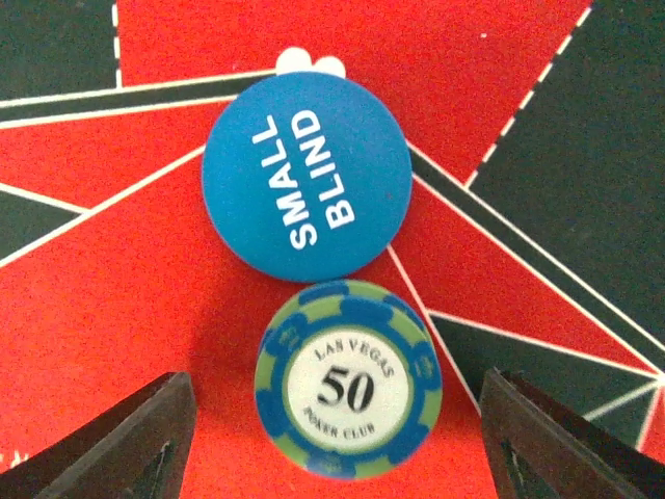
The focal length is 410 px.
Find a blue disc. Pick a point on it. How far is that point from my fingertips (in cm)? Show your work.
Where the fingertips would meet: pixel (337, 395), depth ~ 9.5 cm
Blue disc: pixel (308, 181), depth ~ 9.2 cm
Forward = object depth - fingertip depth = 9.2 - 9.5 = -0.3 cm
Right of the fingertips ~ -0.7 cm
Down from the fingertips ~ -5.0 cm
Distance = sqrt(forward**2 + right**2 + down**2) = sqrt((-0.3)**2 + (-0.7)**2 + (-5.0)**2) = 5.1 cm
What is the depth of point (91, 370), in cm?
10.1
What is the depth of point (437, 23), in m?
0.095
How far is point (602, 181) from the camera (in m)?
0.095
